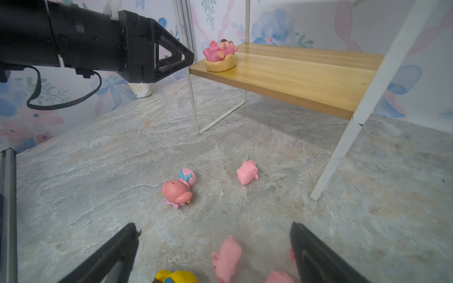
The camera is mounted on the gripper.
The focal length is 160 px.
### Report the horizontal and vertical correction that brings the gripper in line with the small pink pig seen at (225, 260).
10 millimetres right; 120 millimetres down

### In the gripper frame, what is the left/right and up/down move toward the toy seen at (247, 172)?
54 millimetres right; 87 millimetres down

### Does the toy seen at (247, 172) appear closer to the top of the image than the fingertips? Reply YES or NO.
YES

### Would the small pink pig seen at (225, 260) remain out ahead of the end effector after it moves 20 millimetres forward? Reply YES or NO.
YES

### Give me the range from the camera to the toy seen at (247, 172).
287 millimetres

